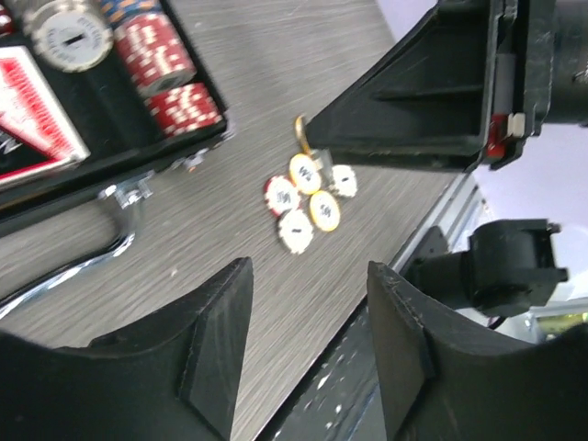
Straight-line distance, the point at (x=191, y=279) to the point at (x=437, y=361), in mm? 234
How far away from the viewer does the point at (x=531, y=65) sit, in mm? 154
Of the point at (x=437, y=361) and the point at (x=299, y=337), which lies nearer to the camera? point at (x=437, y=361)
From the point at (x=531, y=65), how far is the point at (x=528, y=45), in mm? 8
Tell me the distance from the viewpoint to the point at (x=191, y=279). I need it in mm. 276
